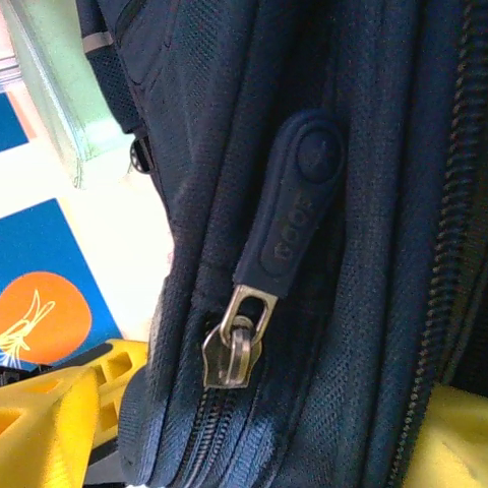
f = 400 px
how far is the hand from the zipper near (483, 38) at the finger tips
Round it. 8 centimeters.
